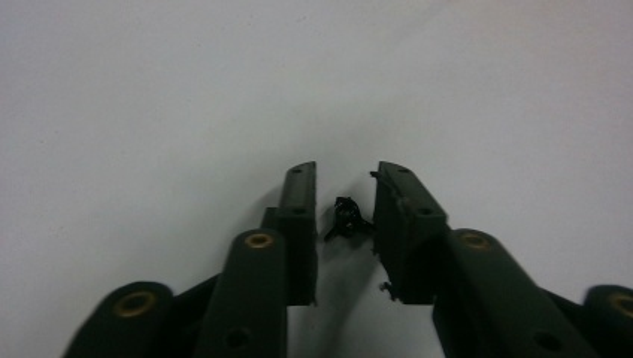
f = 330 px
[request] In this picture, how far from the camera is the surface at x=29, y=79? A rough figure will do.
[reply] Around 14 cm
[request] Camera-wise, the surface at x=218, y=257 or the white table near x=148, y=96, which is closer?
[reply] The surface at x=218, y=257
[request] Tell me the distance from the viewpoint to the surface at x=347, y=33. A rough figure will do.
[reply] Around 15 cm
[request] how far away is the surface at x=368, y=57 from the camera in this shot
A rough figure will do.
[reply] Around 15 cm
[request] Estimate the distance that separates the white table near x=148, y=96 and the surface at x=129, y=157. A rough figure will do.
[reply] Around 3 cm
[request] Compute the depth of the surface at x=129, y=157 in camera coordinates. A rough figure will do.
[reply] Around 13 cm
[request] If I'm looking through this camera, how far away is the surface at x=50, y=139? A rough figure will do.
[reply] Around 13 cm
